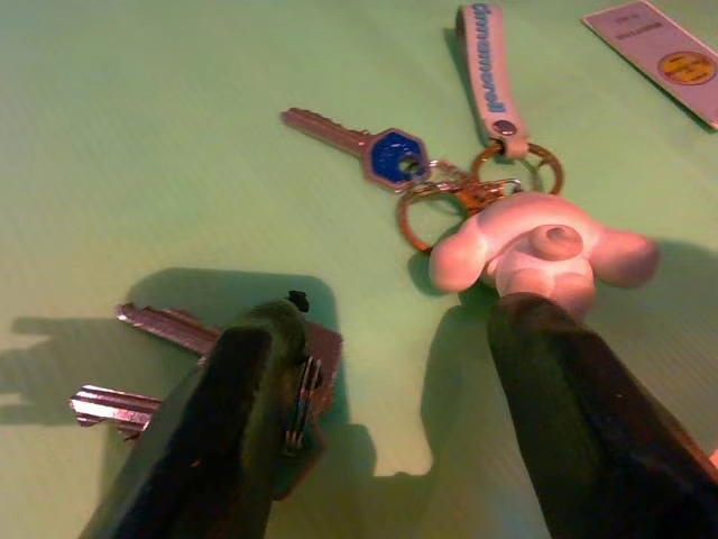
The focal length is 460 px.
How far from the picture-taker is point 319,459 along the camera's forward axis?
4.01 inches

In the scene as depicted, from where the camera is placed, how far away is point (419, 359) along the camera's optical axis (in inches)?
4.68

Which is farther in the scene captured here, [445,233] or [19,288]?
[445,233]

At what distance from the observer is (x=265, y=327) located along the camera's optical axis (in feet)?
0.292

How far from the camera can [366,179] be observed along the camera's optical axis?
0.473 feet

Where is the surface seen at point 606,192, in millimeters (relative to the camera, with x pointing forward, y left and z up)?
(161, -86, 28)

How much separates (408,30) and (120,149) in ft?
0.395

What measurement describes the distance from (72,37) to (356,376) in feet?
0.481

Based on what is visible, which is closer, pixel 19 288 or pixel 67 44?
pixel 19 288

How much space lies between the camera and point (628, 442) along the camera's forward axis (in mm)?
60

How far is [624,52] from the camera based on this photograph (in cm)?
20.6

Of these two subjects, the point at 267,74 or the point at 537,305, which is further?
the point at 267,74

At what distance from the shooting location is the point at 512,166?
0.156 meters

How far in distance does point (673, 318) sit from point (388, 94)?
0.392 ft

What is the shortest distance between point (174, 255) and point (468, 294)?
0.269 feet

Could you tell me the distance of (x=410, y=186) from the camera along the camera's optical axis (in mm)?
144

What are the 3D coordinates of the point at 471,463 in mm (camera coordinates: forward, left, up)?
(109, -26, -46)

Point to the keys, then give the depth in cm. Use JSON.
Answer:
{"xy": [448, 186], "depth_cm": 14.5}
